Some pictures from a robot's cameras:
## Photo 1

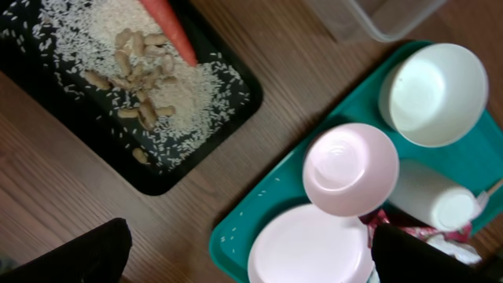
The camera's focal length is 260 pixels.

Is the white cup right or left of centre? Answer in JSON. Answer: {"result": "right"}
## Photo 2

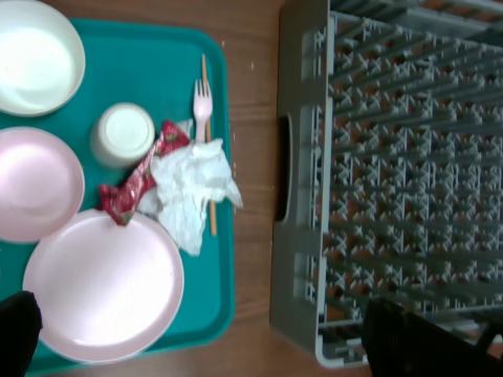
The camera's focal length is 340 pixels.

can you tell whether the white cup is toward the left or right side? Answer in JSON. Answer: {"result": "left"}
